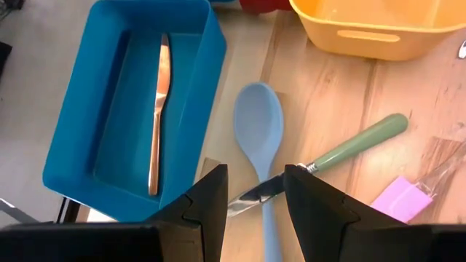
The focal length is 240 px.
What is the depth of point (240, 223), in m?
0.268
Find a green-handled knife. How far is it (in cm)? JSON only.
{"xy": [349, 148], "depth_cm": 23.6}
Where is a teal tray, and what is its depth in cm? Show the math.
Pixel: (80, 138)
Opposite edges: (68, 84), (207, 123)
Size in the image = sqrt((207 - 68)^2 + (123 - 84)^2) = 144 px
Physical size ≈ 19.0 cm
Distance from the camera = focal length * physical size / size in the image = 240 * 19.0 / 144 = 31.7 cm
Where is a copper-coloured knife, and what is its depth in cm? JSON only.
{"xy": [158, 109], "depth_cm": 32.1}
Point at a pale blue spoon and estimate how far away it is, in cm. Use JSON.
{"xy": [256, 138], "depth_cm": 26.2}
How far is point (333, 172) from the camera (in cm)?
24.4
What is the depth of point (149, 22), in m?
0.325
